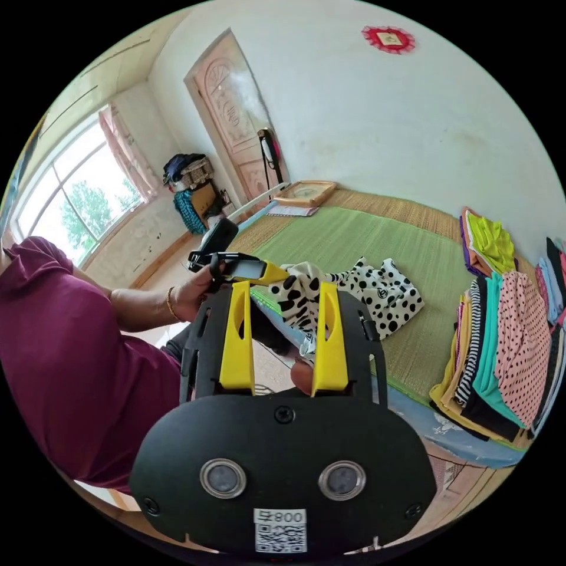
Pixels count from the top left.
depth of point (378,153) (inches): 26
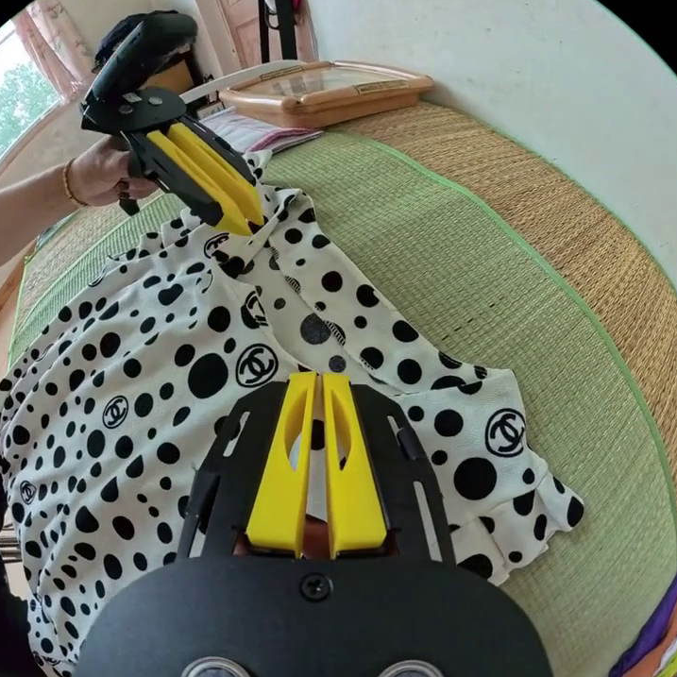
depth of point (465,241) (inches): 9
